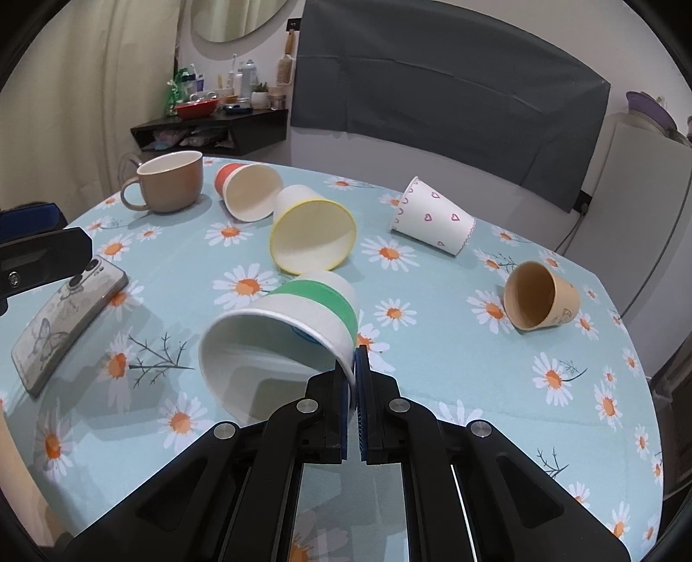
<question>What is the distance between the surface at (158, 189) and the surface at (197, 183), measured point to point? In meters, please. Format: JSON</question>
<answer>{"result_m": 0.058}</answer>
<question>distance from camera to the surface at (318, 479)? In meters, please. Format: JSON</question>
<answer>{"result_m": 0.122}</answer>
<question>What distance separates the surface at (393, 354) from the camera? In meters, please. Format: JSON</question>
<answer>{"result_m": 0.197}</answer>
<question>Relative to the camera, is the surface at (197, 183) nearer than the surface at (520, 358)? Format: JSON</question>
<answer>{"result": false}</answer>
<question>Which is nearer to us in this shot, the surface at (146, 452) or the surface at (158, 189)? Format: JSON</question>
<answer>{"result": "surface at (146, 452)"}</answer>
